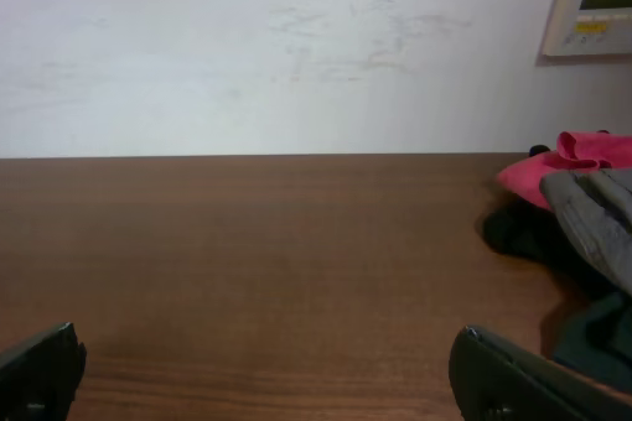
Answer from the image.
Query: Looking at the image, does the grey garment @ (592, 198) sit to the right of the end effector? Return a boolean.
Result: true
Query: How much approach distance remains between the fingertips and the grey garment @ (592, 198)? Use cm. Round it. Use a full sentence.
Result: For the fingertips to be even with the grey garment @ (592, 198), the arm must advance 25 centimetres.
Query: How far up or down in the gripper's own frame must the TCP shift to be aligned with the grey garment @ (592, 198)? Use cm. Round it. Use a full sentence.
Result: The TCP, moving up or down in the gripper frame to center on the grey garment @ (592, 198), needs to go 8 centimetres down.
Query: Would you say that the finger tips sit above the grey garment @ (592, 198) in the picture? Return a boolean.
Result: False.
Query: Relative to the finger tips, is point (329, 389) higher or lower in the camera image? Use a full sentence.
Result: In the camera image, point (329, 389) appears lower than the finger tips.
